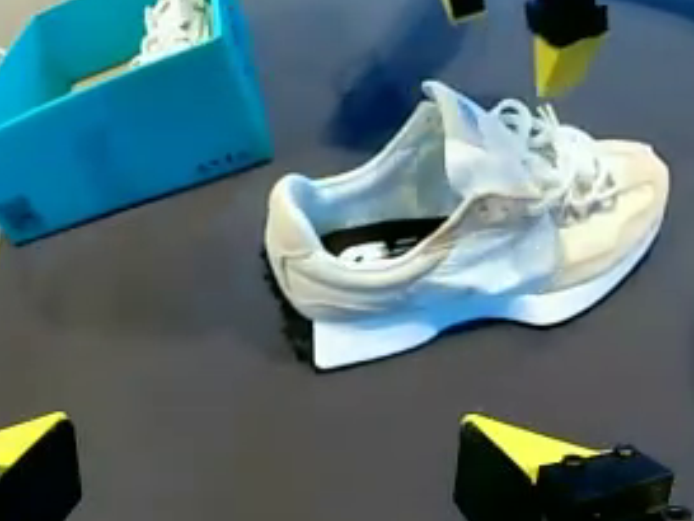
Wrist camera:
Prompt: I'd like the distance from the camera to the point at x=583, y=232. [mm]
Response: 312mm

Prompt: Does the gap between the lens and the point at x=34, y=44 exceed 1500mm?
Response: nope

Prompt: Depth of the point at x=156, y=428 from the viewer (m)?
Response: 0.345m

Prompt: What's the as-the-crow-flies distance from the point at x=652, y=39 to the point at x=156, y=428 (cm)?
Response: 64.2cm

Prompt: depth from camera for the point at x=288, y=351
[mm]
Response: 368mm

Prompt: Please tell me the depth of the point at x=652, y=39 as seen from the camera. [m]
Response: 0.521m

